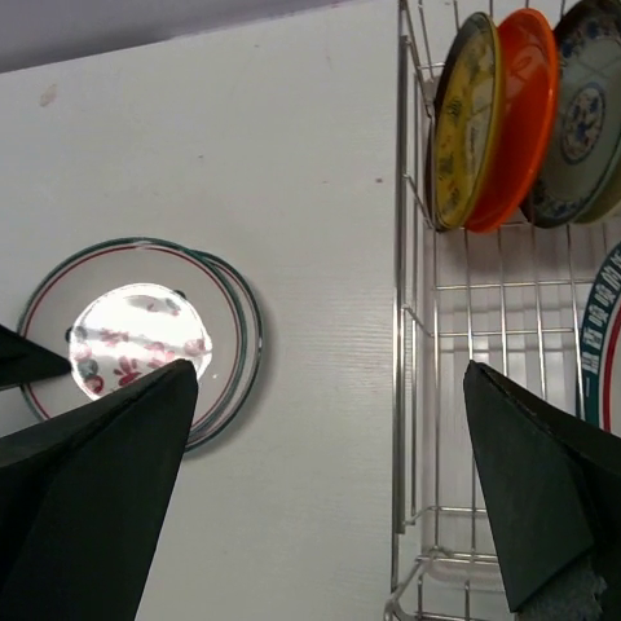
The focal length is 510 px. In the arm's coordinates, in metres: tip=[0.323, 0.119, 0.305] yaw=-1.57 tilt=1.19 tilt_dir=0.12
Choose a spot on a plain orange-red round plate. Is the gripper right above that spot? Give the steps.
Plain orange-red round plate: at (527, 42)
Where the gripper would land: (442, 434)
Error right in the picture ≈ 0.080 m
Error up in the picture ≈ 0.238 m
Picture right, in the arm's axes = (cos(yaw), sin(yaw)) = (cos(-1.57), sin(-1.57)) = (0.001, -1.000)
Picture up, in the arm's axes = (-sin(yaw), cos(yaw)) = (1.000, 0.001)
Move = error right × picture right + error up × picture up = 0.080 × (0.001, -1.000) + 0.238 × (1.000, 0.001) = (0.238, -0.080) m
Goal = tip + move = (0.323, 0.119) + (0.238, -0.080) = (0.561, 0.039) m
Length of the move = √(0.238² + (-0.080)²) = 0.251 m
Lined up (within 0.02 m)? 0.251 ≥ 0.02, so no
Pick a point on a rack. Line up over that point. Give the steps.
Rack: at (498, 298)
Where the gripper would land: (442, 434)
Error right in the picture ≈ 0.051 m
Error up in the picture ≈ 0.109 m
Picture right, in the arm's axes = (cos(yaw), sin(yaw)) = (cos(-1.57), sin(-1.57)) = (0.001, -1.000)
Picture up, in the arm's axes = (-sin(yaw), cos(yaw)) = (1.000, 0.001)
Move = error right × picture right + error up × picture up = 0.051 × (0.001, -1.000) + 0.109 × (1.000, 0.001) = (0.109, -0.051) m
Goal = tip + move = (0.323, 0.119) + (0.109, -0.051) = (0.432, 0.068) m
Length of the move = √(0.109² + (-0.051)²) = 0.120 m
Lined up to begin with (within 0.02 m)? 0.120 ≥ 0.02, so no
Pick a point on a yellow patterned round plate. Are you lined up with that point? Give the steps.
Yellow patterned round plate: at (470, 100)
Where the gripper would land: (442, 434)
Error right in the picture ≈ 0.041 m
Error up in the picture ≈ 0.239 m
Picture right, in the arm's axes = (cos(yaw), sin(yaw)) = (cos(-1.57), sin(-1.57)) = (0.001, -1.000)
Picture up, in the arm's axes = (-sin(yaw), cos(yaw)) = (1.000, 0.001)
Move = error right × picture right + error up × picture up = 0.041 × (0.001, -1.000) + 0.239 × (1.000, 0.001) = (0.239, -0.041) m
Goal = tip + move = (0.323, 0.119) + (0.239, -0.041) = (0.562, 0.078) m
Length of the move = √(0.239² + (-0.041)²) = 0.242 m
Lined up (within 0.02 m)? 0.242 ≥ 0.02, so no
